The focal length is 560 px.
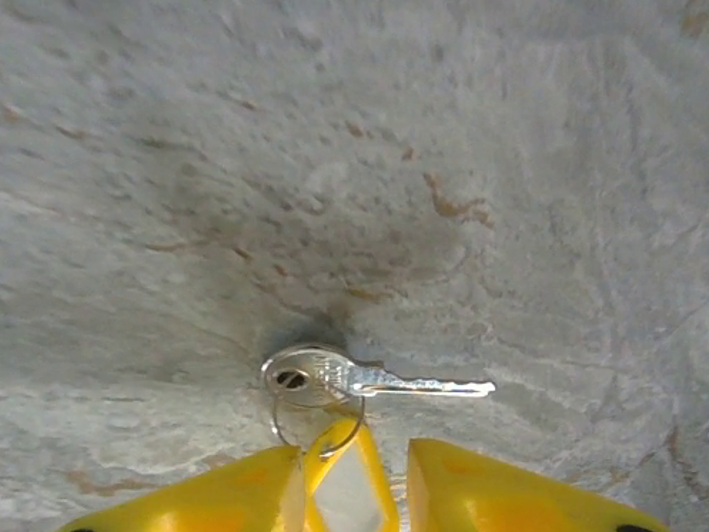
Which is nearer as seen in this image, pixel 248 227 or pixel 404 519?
pixel 248 227

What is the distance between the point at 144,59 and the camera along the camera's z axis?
0.073 m

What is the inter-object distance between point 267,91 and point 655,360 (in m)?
0.099

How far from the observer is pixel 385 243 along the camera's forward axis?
9.4 cm

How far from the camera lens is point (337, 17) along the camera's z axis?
75 millimetres

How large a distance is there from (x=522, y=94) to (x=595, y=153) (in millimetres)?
18

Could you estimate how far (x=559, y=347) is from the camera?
11.3 cm

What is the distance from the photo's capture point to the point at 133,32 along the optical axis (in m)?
0.071

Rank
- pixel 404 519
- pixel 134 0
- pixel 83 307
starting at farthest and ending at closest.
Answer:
pixel 404 519
pixel 83 307
pixel 134 0

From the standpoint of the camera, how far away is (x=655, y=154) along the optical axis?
9.4 cm

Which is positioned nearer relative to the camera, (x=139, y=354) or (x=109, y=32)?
(x=109, y=32)

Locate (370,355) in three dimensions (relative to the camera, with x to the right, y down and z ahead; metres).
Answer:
(0.003, 0.017, 0.106)

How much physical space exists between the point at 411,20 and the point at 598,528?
0.224ft

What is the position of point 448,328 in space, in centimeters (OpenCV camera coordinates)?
(1.8, 1.2, 10.6)

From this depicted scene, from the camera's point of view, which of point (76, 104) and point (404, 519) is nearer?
point (76, 104)

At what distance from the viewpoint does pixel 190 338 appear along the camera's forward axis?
0.317 ft

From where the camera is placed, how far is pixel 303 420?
111mm

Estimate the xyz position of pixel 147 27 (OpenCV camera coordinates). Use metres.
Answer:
(-0.027, -0.031, 0.071)

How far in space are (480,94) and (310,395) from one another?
6.3cm

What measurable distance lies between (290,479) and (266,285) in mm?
31

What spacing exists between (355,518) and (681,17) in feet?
0.352

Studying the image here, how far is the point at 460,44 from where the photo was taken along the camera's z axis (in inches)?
3.13

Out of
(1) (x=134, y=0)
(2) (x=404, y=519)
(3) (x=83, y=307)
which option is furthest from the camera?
(2) (x=404, y=519)
